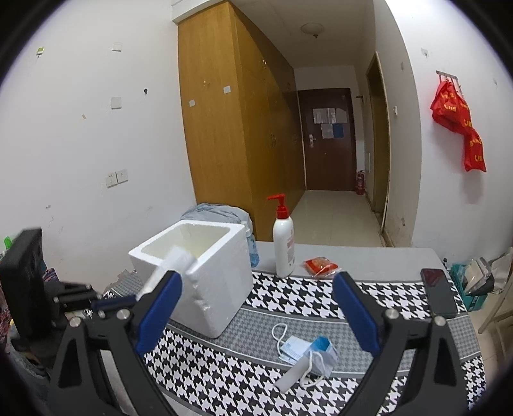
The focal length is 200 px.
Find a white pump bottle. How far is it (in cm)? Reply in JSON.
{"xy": [284, 243], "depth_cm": 43.0}
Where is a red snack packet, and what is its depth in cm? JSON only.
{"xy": [321, 266], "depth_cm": 44.6}
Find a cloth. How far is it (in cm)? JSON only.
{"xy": [173, 266], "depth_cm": 18.6}
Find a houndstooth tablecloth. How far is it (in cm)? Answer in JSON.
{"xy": [289, 298], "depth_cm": 39.7}
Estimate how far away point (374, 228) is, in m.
2.102
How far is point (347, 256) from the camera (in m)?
0.497
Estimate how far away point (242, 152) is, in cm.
146.7
